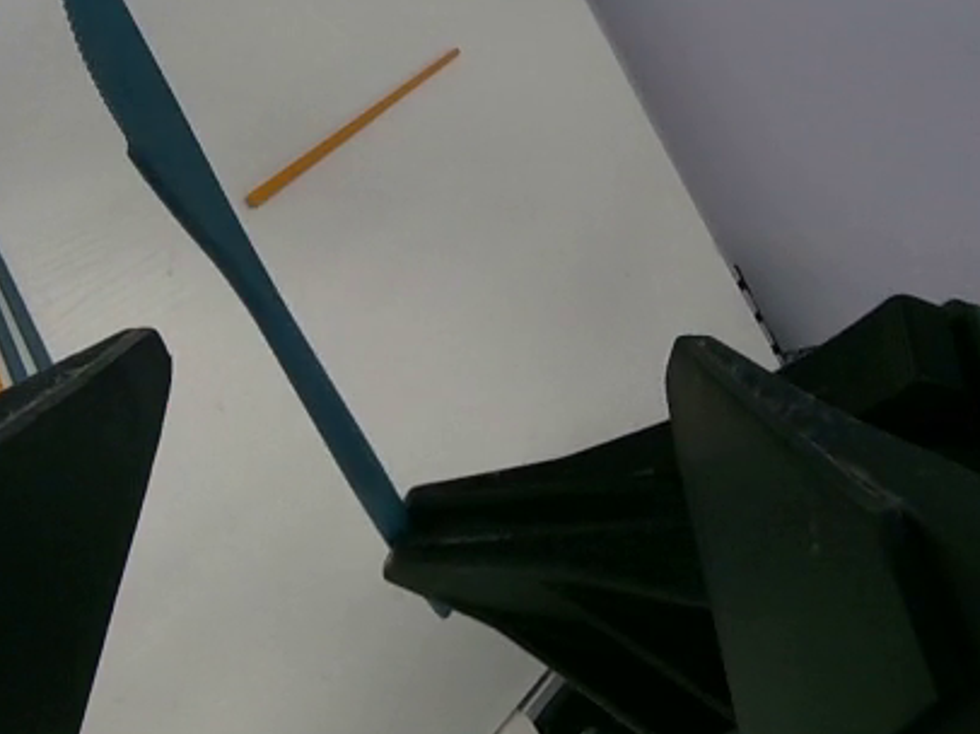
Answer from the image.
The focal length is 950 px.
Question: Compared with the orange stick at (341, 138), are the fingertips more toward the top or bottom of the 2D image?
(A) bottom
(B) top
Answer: (A) bottom

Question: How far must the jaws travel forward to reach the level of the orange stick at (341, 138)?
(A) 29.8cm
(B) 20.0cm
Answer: (A) 29.8cm

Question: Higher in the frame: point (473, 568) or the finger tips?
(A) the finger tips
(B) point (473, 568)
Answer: (A) the finger tips

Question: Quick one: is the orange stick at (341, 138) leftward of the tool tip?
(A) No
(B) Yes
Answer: (B) Yes

